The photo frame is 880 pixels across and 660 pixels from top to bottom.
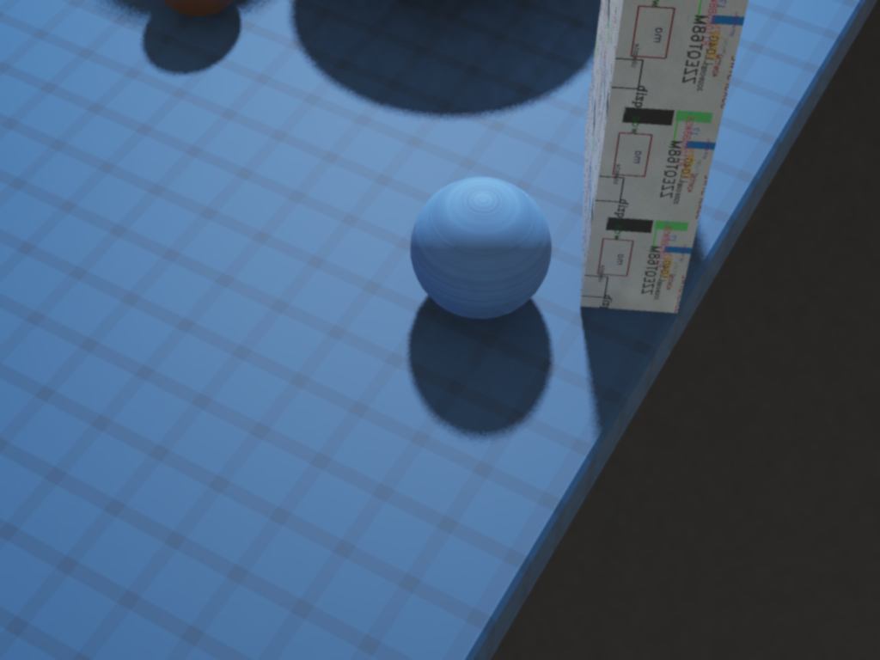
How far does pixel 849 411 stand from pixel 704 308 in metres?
0.17

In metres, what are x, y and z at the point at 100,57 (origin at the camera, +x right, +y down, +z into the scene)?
(-0.151, -0.122, 0.634)

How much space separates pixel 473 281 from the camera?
1.672ft

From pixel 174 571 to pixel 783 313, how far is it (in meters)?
1.03

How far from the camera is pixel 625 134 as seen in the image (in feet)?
1.56

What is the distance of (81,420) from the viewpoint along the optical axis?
20.27 inches

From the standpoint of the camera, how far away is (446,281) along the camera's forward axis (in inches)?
20.22

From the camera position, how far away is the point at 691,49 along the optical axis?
1.457 feet

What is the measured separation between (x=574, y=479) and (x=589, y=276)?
80 millimetres

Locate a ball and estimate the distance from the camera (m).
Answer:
[480, 247], 0.506 m

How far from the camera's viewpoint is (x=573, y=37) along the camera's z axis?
646 mm

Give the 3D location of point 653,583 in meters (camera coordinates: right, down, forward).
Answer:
(0.185, 0.219, 1.229)

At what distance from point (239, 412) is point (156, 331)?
0.166 ft

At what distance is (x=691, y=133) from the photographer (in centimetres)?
47.2

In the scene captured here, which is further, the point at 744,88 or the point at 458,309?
the point at 744,88

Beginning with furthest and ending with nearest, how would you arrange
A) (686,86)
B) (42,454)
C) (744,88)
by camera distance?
(744,88) > (42,454) > (686,86)

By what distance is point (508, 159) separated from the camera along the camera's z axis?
0.60 meters
